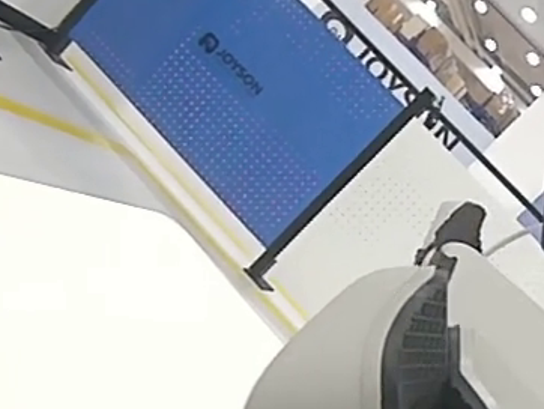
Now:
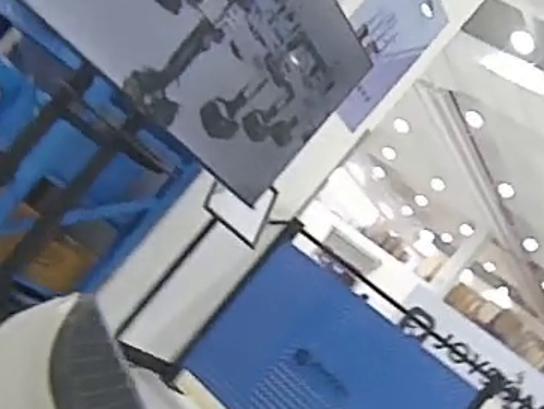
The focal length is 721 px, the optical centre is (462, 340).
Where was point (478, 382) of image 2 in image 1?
[404, 98]
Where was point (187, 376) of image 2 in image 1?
[74, 49]
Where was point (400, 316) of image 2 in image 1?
[324, 9]
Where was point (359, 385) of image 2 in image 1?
[272, 85]
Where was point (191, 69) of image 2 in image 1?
out of view
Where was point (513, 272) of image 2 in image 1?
out of view
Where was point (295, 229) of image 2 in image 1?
out of view
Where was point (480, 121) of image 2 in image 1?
out of view
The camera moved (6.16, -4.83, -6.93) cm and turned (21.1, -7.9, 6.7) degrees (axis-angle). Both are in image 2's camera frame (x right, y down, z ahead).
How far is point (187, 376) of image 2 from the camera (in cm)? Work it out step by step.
Match in image 1: (74, 49)
Lens distortion: too large to triangulate
Depth by eye ~ 391.4 cm
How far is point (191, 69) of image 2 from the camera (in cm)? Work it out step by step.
Match in image 1: out of view, so can't triangulate
Depth by eye ~ 243.6 cm
